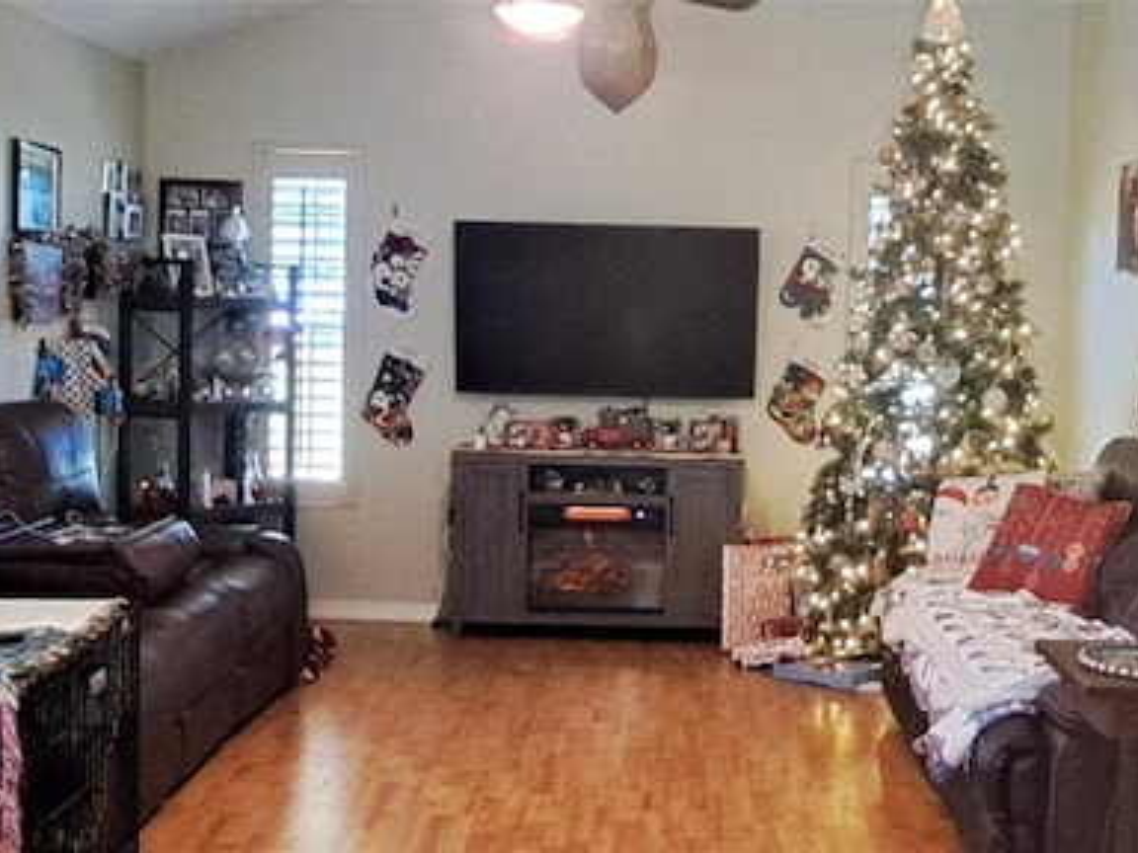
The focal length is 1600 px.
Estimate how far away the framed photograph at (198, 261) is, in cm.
693.8
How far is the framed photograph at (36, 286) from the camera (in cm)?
607.4
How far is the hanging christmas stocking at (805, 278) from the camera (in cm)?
722.7
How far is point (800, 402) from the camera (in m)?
7.270
